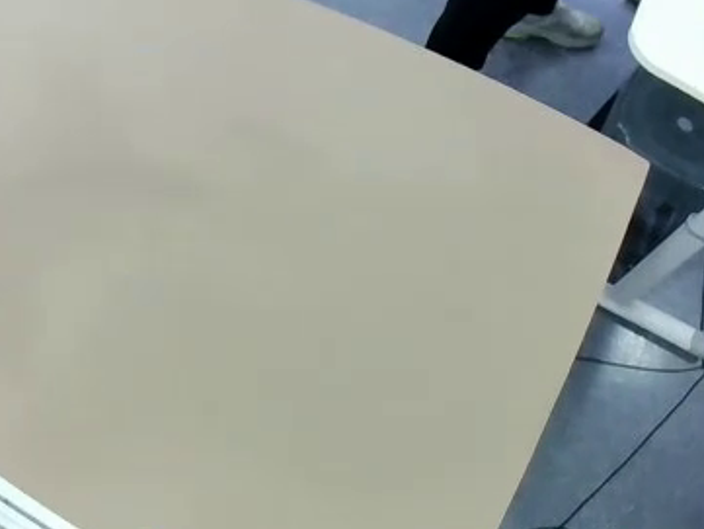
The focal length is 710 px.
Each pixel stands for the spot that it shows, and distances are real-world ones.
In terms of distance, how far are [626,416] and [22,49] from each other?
55.55 inches

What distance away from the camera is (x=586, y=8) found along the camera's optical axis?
6.307ft

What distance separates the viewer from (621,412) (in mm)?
1521

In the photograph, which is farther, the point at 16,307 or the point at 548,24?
the point at 548,24

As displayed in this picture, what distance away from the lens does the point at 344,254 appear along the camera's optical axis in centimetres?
67.2

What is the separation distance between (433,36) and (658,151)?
0.57 metres

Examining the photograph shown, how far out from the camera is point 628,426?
4.951 feet

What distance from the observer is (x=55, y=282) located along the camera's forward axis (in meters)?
0.66

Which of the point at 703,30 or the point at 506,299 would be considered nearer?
the point at 506,299

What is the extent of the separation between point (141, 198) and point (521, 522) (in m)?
1.13

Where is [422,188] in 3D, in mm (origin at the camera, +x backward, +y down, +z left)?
(-700, -76, -69)

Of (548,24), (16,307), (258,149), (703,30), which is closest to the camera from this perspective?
(16,307)

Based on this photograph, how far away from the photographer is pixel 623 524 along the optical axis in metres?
1.43

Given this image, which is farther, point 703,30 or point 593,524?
point 593,524

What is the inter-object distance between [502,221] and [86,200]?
1.370 feet

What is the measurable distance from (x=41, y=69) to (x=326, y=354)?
0.47m

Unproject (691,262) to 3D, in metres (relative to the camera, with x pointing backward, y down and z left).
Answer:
(-1.655, -0.022, -0.855)

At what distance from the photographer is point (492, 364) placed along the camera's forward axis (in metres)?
0.64

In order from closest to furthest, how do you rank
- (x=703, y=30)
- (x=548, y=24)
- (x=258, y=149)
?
(x=258, y=149) < (x=703, y=30) < (x=548, y=24)

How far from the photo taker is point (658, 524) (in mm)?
1428

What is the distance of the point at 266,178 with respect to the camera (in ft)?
2.29

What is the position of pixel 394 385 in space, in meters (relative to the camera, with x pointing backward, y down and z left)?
(-0.629, 0.108, -0.038)

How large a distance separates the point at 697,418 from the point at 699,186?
59.9 cm
